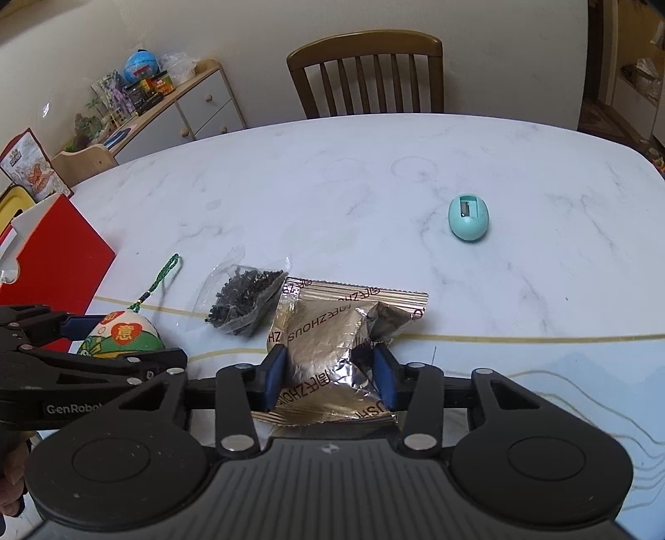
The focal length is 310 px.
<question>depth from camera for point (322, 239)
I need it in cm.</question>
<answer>24.5 cm</answer>
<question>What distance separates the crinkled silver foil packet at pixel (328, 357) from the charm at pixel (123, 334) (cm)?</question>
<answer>14.0 cm</answer>
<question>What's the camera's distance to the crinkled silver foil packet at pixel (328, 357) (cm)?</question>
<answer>12.7 cm</answer>
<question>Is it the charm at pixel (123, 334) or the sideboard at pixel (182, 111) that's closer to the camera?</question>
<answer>The charm</answer>
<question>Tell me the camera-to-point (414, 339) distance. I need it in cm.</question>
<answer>17.9 cm</answer>
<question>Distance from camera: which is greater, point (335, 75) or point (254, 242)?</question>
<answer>Point (335, 75)</answer>
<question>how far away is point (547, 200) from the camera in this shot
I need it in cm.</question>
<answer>21.7 cm</answer>
